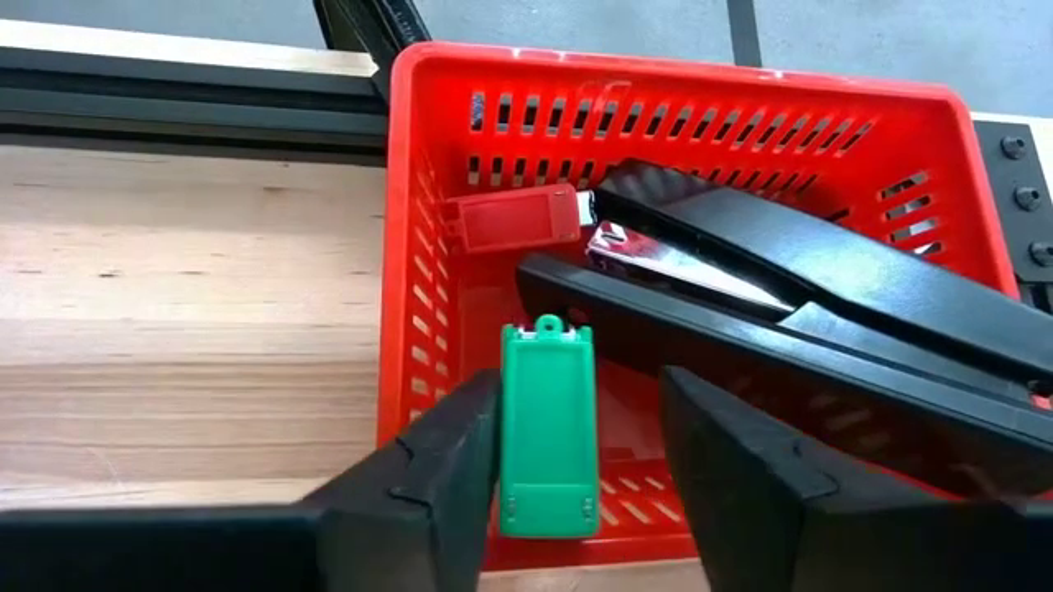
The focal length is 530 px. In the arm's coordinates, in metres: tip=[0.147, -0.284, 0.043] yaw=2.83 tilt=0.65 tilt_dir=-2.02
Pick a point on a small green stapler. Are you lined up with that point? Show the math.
Small green stapler: pixel (548, 423)
Where the gripper would land, going straight down: (590, 390)
Gap right in the picture ~ -0.010 m
Gap up in the picture ~ -0.007 m
Picture right, in the arm's axes = (cos(yaw), sin(yaw)) = (cos(2.83), sin(2.83)) = (-0.952, 0.307)
Picture up, in the arm's axes = (-sin(yaw), cos(yaw)) = (-0.307, -0.952)
Move = gap right * picture right + gap up * picture up = -0.010 * (-0.952, 0.307) + (-0.007) * (-0.307, -0.952) = (0.012, 0.004) m
Target = tip + move = (0.147, -0.284) + (0.012, 0.004) = (0.159, -0.280) m
Length of the move = sqrt(0.012**2 + 0.004**2) = 0.013 m
Lined up (within 0.02 m)? 0.013 < 0.02, so yes
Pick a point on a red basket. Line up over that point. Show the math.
Red basket: pixel (431, 247)
Where the gripper would land, going straight down: (590, 390)
Gap right in the picture ~ -0.036 m
Gap up in the picture ~ 0.037 m
Picture right, in the arm's axes = (cos(yaw), sin(yaw)) = (cos(2.83), sin(2.83)) = (-0.952, 0.307)
Picture up, in the arm's axes = (-sin(yaw), cos(yaw)) = (-0.307, -0.952)
Move = gap right * picture right + gap up * picture up = -0.036 * (-0.952, 0.307) + 0.037 * (-0.307, -0.952) = (0.023, -0.046) m
Target = tip + move = (0.147, -0.284) + (0.023, -0.046) = (0.170, -0.330) m
Length of the move = sqrt(0.023**2 + (-0.046)**2) = 0.051 m
Already lined up (within 0.02 m)? 0.051 >= 0.02, so no
